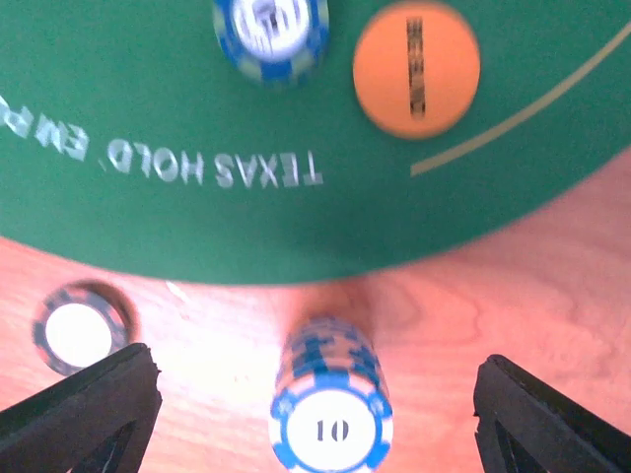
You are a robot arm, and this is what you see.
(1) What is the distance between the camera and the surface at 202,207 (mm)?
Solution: 158 mm
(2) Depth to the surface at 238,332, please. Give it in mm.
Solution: 167 mm
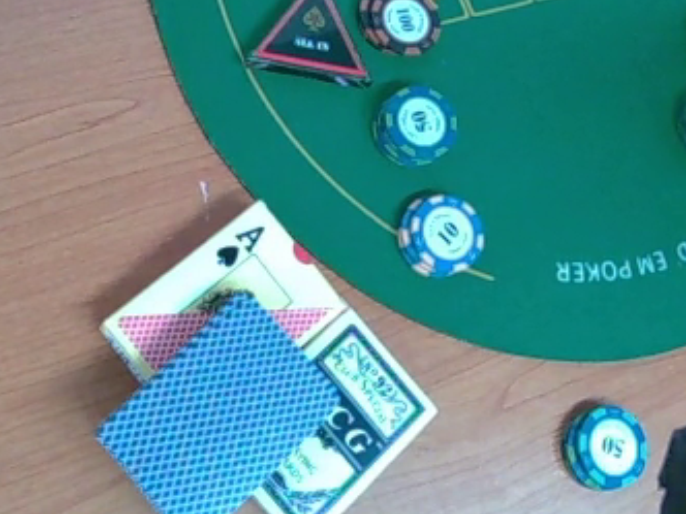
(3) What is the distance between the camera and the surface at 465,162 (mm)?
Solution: 440 mm
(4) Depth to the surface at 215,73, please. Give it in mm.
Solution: 403 mm
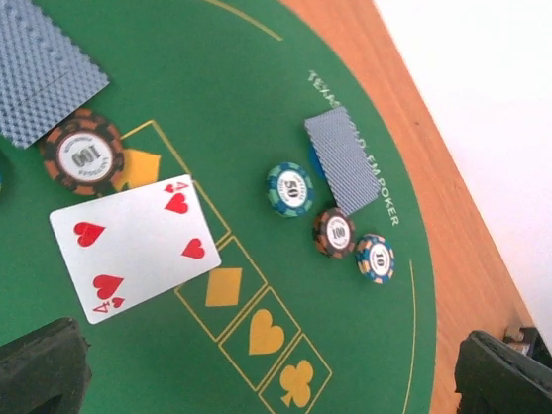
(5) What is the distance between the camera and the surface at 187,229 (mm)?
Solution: 240 mm
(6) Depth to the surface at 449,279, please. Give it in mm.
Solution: 421 mm
